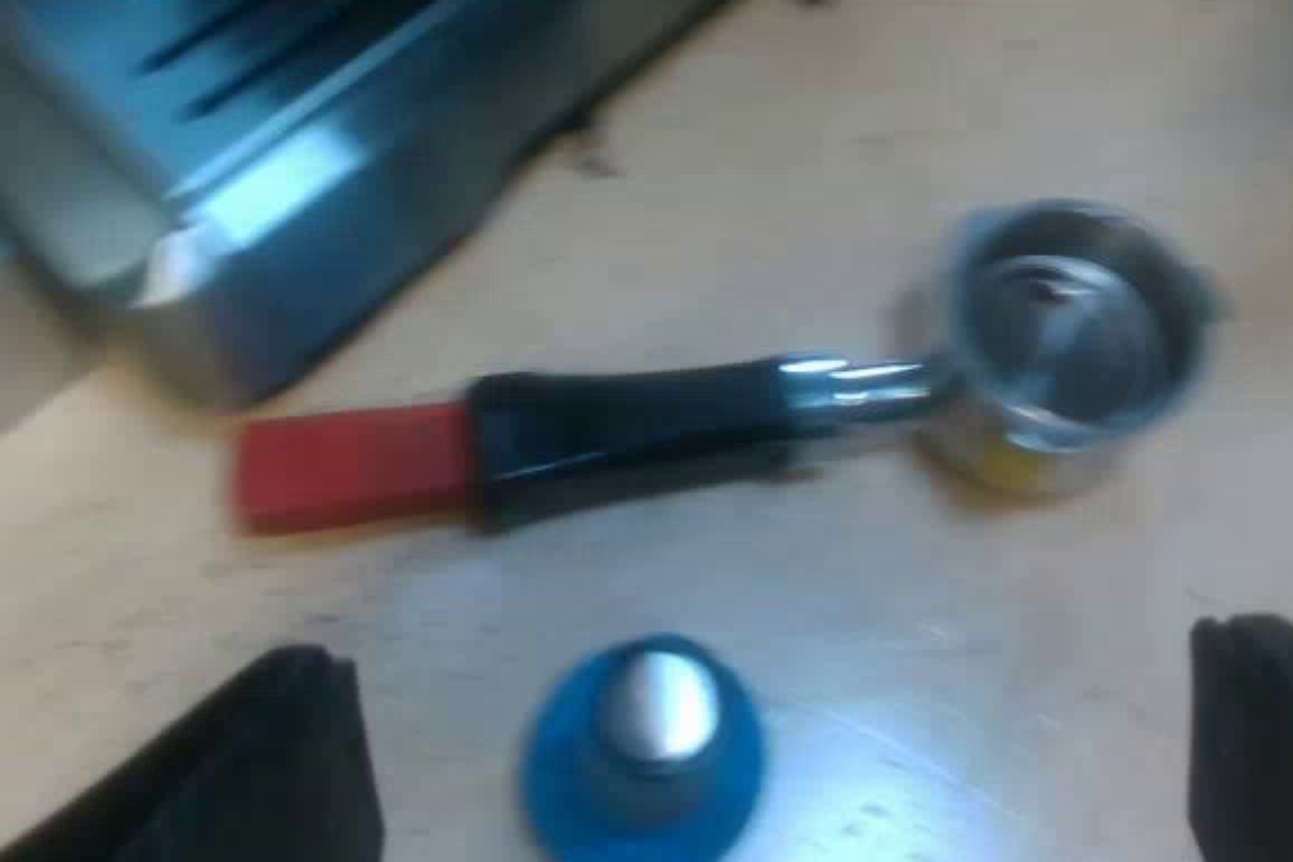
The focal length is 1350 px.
distance from camera to the dark handle @ column 564, row 442 ... 286 millimetres
length of the dark handle @ column 564, row 442 ... 67 millimetres
